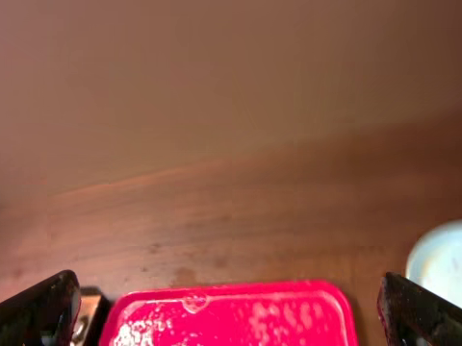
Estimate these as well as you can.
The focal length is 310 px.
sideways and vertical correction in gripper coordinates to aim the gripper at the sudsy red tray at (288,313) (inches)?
right by 3, then down by 12

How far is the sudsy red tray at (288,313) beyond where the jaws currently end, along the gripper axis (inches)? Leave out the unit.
10

